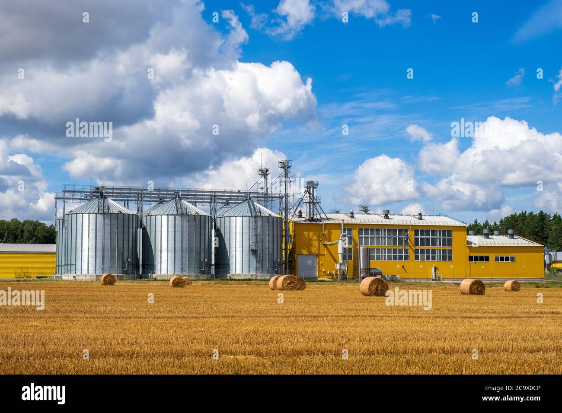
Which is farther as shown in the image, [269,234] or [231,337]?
[269,234]

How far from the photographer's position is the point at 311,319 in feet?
70.7

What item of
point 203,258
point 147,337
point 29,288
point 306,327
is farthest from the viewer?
point 203,258

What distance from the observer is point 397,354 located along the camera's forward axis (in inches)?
544

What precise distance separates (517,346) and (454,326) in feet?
14.9

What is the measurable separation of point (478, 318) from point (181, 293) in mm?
21725

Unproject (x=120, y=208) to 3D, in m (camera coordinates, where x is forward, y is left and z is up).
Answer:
(73.69, 19.12, -0.18)

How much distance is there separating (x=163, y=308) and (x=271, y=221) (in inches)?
1995

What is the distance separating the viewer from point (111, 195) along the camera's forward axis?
78000mm

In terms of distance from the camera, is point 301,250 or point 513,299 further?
point 301,250

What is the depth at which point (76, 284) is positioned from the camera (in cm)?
5262

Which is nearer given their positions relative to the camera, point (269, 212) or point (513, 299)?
point (513, 299)

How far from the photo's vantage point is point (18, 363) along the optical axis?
12164mm

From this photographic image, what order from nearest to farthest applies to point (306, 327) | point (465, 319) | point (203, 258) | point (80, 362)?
point (80, 362) → point (306, 327) → point (465, 319) → point (203, 258)

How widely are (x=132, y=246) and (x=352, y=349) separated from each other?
61.9 metres

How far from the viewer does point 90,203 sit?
7356 centimetres

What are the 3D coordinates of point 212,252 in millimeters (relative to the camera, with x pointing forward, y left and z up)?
(75562, 8416, -5672)

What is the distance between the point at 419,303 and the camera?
31203 mm

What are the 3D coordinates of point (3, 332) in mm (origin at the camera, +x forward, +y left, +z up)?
(16844, 7557, -3428)

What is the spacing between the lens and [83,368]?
11.6 m

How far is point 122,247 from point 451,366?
63.1 meters

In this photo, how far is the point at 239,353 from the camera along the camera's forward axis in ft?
45.1
